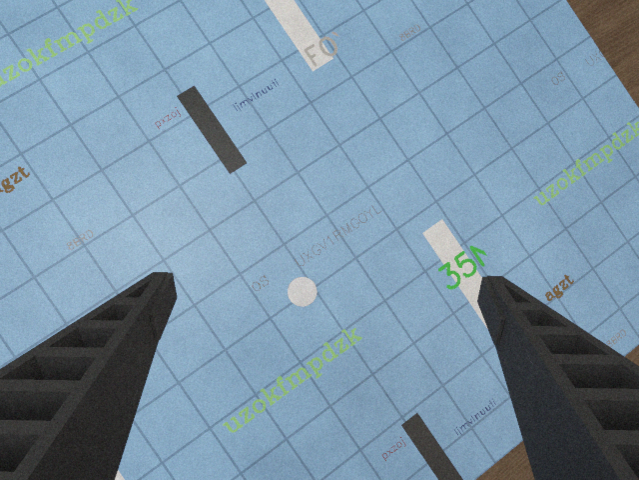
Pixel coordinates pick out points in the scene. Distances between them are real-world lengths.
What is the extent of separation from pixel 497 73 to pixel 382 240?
0.466 ft

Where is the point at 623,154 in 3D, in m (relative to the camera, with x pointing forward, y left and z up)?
(0.355, -0.214, 0.060)

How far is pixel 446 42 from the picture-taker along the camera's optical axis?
34.4 centimetres

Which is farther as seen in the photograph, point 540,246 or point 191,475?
point 540,246

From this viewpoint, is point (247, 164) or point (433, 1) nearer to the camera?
point (247, 164)

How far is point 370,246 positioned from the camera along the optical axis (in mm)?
325

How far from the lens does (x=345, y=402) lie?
12.41 inches

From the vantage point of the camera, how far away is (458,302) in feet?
1.084

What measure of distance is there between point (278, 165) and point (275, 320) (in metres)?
0.097

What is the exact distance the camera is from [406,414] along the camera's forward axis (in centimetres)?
32.0

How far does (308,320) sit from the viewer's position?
1.037 ft

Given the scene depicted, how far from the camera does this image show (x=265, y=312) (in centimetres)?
31.3

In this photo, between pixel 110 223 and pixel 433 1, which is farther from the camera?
pixel 433 1

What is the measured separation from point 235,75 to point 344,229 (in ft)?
0.395

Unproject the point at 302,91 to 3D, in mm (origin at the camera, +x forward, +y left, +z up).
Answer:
(327, 11, 96)

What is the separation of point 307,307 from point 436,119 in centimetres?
15.2

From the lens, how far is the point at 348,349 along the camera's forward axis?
0.318 meters
